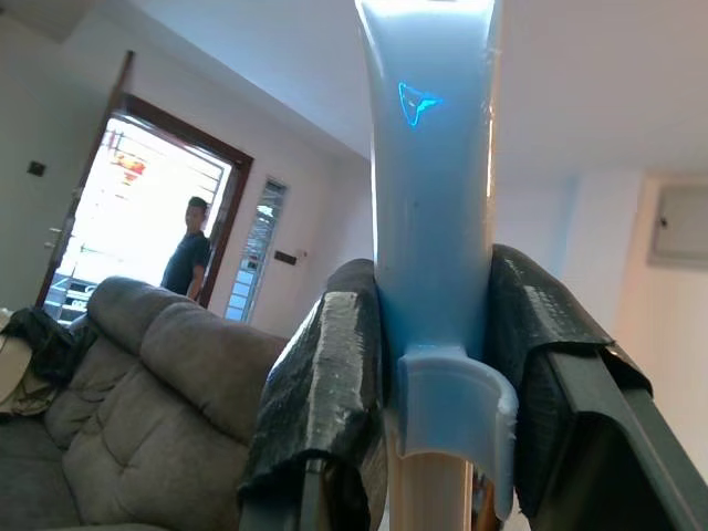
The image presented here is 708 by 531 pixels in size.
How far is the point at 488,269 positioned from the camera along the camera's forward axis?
0.08 m

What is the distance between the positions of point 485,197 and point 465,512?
0.07 metres

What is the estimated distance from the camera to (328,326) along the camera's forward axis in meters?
0.06

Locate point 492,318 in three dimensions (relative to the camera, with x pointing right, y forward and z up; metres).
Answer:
(0.023, 0.074, -0.009)

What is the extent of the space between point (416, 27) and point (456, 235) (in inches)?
1.40

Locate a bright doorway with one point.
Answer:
(137, 210)

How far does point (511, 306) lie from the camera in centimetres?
6.8

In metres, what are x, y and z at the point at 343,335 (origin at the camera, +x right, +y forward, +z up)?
(-0.002, 0.060, -0.010)

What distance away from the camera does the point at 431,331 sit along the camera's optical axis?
75 millimetres

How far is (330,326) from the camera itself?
62mm

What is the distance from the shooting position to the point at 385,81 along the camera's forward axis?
7.6cm

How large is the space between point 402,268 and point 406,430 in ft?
0.09

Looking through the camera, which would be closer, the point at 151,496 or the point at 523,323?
the point at 523,323

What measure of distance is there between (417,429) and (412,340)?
1.4 centimetres

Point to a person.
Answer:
(187, 260)

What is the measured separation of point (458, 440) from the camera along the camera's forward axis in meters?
0.07

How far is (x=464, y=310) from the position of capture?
7.5 centimetres
